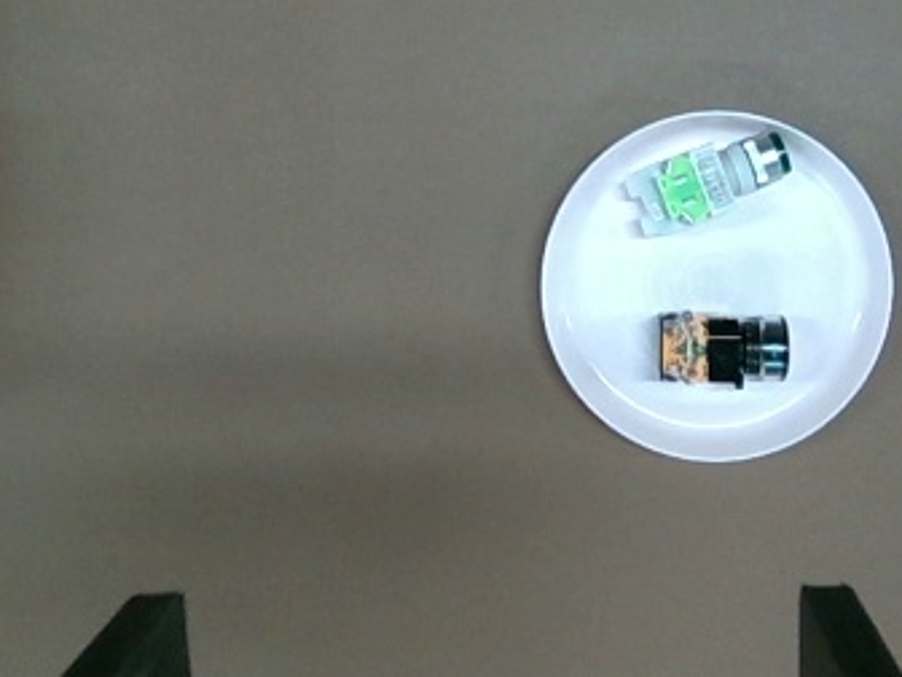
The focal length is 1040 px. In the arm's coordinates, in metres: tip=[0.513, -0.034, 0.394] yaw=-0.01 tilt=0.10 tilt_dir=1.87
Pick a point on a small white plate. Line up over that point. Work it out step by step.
Small white plate: pixel (798, 251)
Going straight down, the gripper lands at: (557, 327)
Gap right in the picture ~ 0.129 m
Gap up in the picture ~ 0.038 m
Picture right, in the arm's axes = (cos(yaw), sin(yaw)) = (cos(-0.01), sin(-0.01)) = (1.000, -0.010)
Picture up, in the arm's axes = (-sin(yaw), cos(yaw)) = (0.010, 1.000)
Move = gap right * picture right + gap up * picture up = 0.129 * (1.000, -0.010) + 0.038 * (0.010, 1.000) = (0.129, 0.037) m
New position = tip + move = (0.513, -0.034) + (0.129, 0.037) = (0.642, 0.003) m
Distance to move = sqrt(0.129**2 + 0.037**2) = 0.134 m
Lined up to begin with (within 0.02 m)? 0.134 >= 0.02, so no
